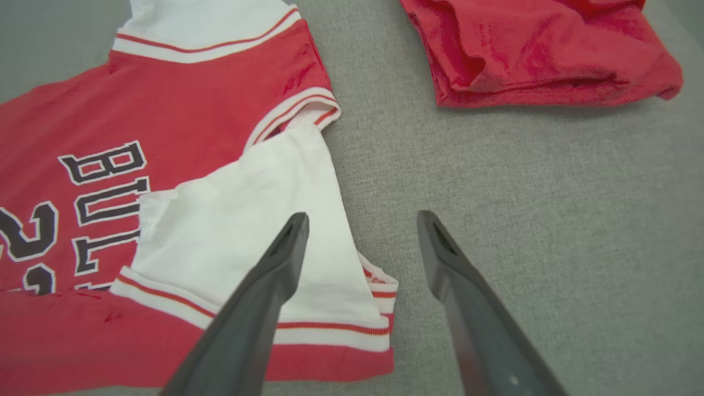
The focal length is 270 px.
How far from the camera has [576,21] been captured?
155 mm

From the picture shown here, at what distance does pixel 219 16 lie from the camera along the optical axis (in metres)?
0.221

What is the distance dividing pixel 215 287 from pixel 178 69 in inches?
6.90

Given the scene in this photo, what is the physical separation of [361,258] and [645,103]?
0.218m

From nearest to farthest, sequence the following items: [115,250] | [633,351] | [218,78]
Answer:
[633,351] → [115,250] → [218,78]

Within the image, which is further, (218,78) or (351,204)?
(218,78)

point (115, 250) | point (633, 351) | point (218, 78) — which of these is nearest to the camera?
point (633, 351)

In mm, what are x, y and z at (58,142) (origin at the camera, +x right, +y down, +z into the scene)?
(-221, -41, 196)

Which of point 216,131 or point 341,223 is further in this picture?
point 216,131

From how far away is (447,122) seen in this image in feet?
0.590

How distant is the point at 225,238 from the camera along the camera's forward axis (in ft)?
0.515

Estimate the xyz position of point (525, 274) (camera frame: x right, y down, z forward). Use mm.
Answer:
(101, 45, 154)

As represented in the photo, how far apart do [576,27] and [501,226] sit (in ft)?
0.417

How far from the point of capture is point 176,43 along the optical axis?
0.215 metres

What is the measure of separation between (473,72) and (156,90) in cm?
22.7

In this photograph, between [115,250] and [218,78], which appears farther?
[218,78]

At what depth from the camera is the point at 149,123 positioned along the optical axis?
0.200 metres

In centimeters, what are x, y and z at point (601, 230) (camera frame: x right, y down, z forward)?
(15.0, 2.0, 15.7)

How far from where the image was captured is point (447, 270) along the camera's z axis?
0.080m

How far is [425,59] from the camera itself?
196 mm

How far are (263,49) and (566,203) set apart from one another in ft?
0.756

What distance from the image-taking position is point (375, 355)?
144 millimetres

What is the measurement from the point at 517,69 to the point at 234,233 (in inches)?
7.50
